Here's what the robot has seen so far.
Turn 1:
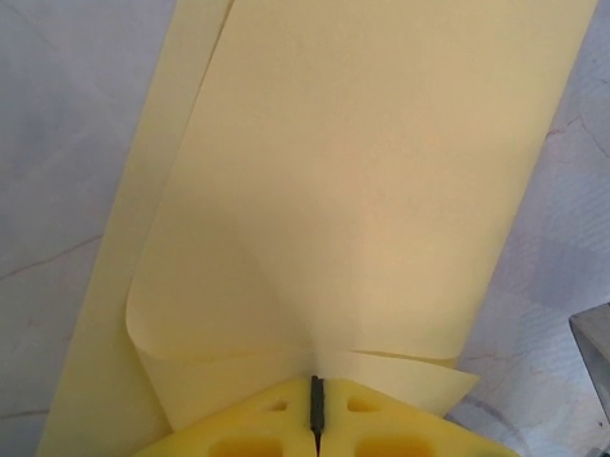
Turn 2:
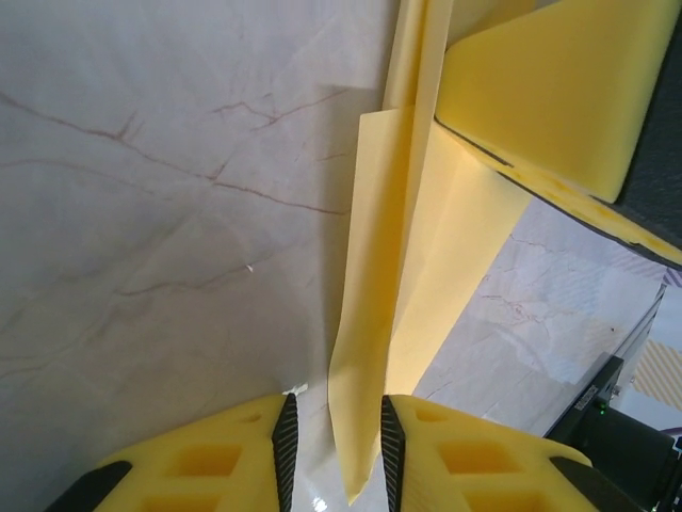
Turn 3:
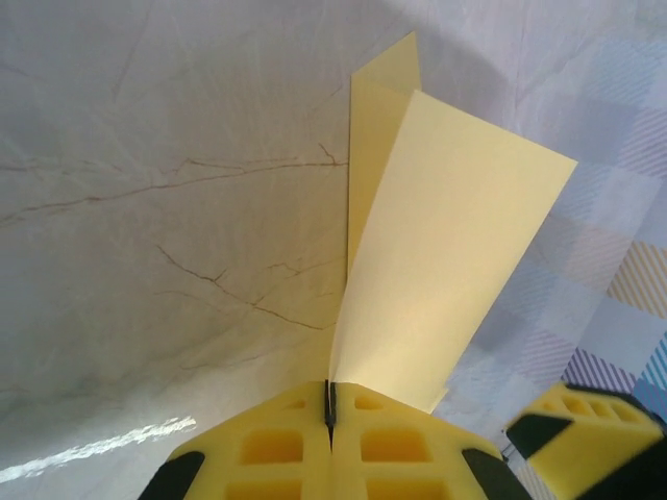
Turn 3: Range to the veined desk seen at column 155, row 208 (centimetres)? 7.3 centimeters
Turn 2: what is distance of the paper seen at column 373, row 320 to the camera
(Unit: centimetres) 10.1 centimeters
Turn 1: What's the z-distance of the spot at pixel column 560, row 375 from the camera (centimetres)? 22.8 centimeters
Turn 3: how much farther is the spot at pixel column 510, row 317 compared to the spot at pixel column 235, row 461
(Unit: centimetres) 20.3 centimeters
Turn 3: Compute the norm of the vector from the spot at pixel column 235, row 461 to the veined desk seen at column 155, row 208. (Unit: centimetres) 4.5 centimeters
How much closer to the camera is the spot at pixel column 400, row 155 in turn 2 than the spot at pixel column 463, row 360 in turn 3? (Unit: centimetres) 14.3 centimeters
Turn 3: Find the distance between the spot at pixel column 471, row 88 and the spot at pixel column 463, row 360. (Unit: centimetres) 15.8 centimeters
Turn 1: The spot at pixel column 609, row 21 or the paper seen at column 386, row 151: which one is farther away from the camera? the spot at pixel column 609, row 21
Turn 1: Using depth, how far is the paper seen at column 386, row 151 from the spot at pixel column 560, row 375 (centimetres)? 18.9 centimeters
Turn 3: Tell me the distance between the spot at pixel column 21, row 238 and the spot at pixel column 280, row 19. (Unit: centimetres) 5.7 centimeters
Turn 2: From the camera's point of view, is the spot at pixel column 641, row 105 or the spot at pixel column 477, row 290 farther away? the spot at pixel column 477, row 290
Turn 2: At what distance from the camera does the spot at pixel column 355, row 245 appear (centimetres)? 9.1 centimeters
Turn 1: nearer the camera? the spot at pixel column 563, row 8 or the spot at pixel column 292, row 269 the spot at pixel column 292, row 269
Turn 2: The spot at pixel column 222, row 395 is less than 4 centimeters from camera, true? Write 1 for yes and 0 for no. 0
